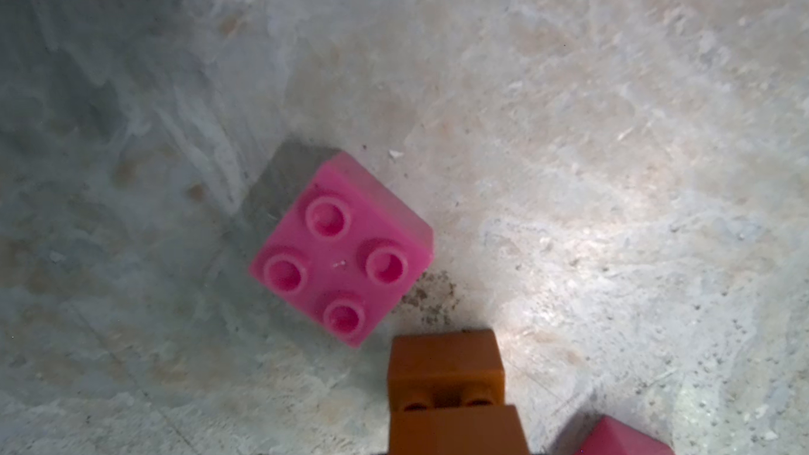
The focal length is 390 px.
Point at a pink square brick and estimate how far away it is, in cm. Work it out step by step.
Position in the image: (344, 256)
Edges: (291, 207), (402, 295)
Size in pixels = √((402 − 291)² + (295 − 207)²) = 142 px
True size ≈ 3.1 cm
Depth = focal length × true size / size in pixels = 390 × 3.1 / 142 = 8.5 cm
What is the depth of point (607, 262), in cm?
11.6
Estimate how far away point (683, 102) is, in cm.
10.1
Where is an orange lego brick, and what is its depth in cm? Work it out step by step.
Position in the image: (446, 368)
Edges: (388, 374), (502, 366)
Size in pixels = √((502 − 388)² + (374 − 366)²) = 114 px
True size ≈ 3.0 cm
Depth = focal length × true size / size in pixels = 390 × 3.0 / 114 = 10.3 cm
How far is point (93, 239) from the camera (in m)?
0.106
